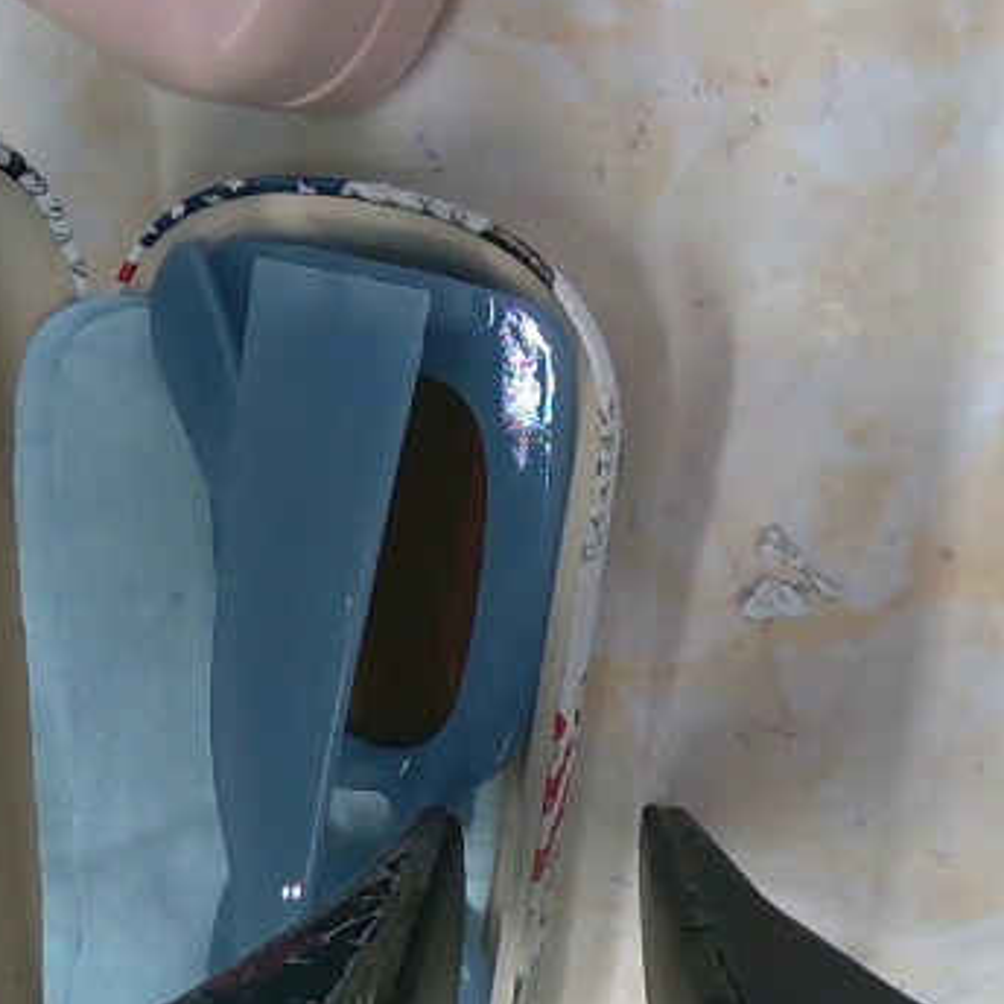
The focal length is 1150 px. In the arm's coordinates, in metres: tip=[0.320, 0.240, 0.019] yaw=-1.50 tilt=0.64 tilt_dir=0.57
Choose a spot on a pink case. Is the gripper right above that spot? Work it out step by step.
Pink case: pixel (232, 33)
Where the gripper would land: (557, 827)
Offset right in the image ~ -0.023 m
Offset up in the image ~ 0.089 m
Image right, in the arm's axes = (cos(yaw), sin(yaw)) = (cos(-1.50), sin(-1.50)) = (0.071, -0.997)
Image up, in the arm's axes = (-sin(yaw), cos(yaw)) = (0.997, 0.071)
Move = offset right * image right + offset up * image up = -0.023 * (0.071, -0.997) + 0.089 * (0.997, 0.071) = (0.087, 0.029) m
Target = tip + move = (0.320, 0.240) + (0.087, 0.029) = (0.407, 0.269) m
Length of the move = sqrt(0.087**2 + 0.029**2) = 0.092 m
Lined up (within 0.02 m)? 0.092 >= 0.02, so no
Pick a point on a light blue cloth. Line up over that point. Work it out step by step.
Light blue cloth: pixel (109, 485)
Where the gripper would land: (557, 827)
Offset right in the image ~ -0.039 m
Offset up in the image ~ 0.047 m
Image right, in the arm's axes = (cos(yaw), sin(yaw)) = (cos(-1.50), sin(-1.50)) = (0.071, -0.997)
Image up, in the arm's axes = (-sin(yaw), cos(yaw)) = (0.997, 0.071)
Move = offset right * image right + offset up * image up = -0.039 * (0.071, -0.997) + 0.047 * (0.997, 0.071) = (0.044, 0.042) m
Target = tip + move = (0.320, 0.240) + (0.044, 0.042) = (0.364, 0.282) m
Length of the move = sqrt(0.044**2 + 0.042**2) = 0.061 m
Lined up before moving (within 0.02 m)? 0.061 >= 0.02, so no
